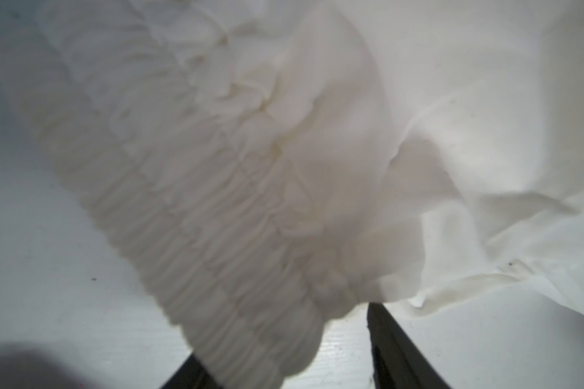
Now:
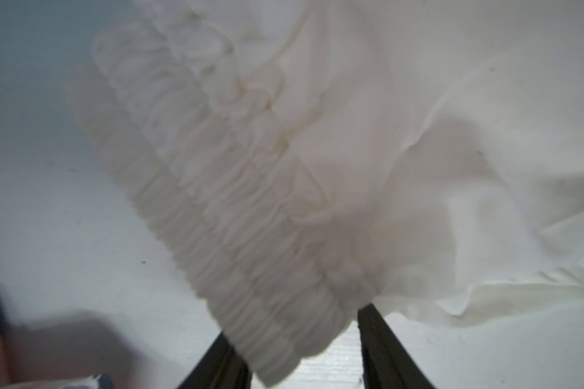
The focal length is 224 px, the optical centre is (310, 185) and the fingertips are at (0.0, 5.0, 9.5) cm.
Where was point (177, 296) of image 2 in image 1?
[136, 313]
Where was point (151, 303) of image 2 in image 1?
[104, 325]
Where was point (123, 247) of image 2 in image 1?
[65, 264]
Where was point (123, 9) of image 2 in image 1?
out of view
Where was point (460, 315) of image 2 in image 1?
[421, 307]
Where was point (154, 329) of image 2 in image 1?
[108, 353]
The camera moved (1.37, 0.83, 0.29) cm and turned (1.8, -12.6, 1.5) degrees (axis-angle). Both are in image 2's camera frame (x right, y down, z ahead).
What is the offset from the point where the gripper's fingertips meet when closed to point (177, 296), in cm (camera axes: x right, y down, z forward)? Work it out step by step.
Match in image 1: (136, 313)
Lens distortion: small
Corrected for the turn = (136, 313) rotated by (-1.8, 12.6, -1.5) degrees = (205, 309)
Shift in x = 205 - 177 = 28 px
Pixels from centre = 205 - 310 = -105 px
Depth = (focal length * move right - pixels from centre * move ahead) / shift = (224 * 1.37 - (-105) * 0.29) / 28 = (306.88 - (-30.45)) / 28 = 337.33 / 28 = 12.0 cm
Right of the camera ~ -7.1 cm
Down from the camera ~ 5.6 cm
Offset = (right, down, depth) - fingertips = (-7.1, 5.6, 12.0) - (0.0, 5.0, 9.5) = (-7.1, 0.6, 2.5) cm
If I closed now, would that point be between the fingertips? no
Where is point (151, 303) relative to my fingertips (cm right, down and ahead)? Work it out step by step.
Match in image 1: (104, 325)
Lens distortion: small
Corrected for the turn = (104, 325) rotated by (-1.8, 12.6, -1.5) degrees = (181, 317)
Shift in x = 181 - 151 = 30 px
Pixels from centre = 181 - 310 = -129 px
Depth = (focal length * move right - pixels from centre * move ahead) / shift = (224 * 1.37 - (-129) * 0.29) / 30 = (306.88 - (-37.41)) / 30 = 344.29 / 30 = 11.5 cm
Right of the camera ~ -8.1 cm
Down from the camera ~ 5.7 cm
Offset = (right, down, depth) - fingertips = (-8.1, 5.7, 11.5) - (0.0, 5.0, 9.5) = (-8.1, 0.7, 2.0) cm
If I closed now, would that point be between the fingertips? no
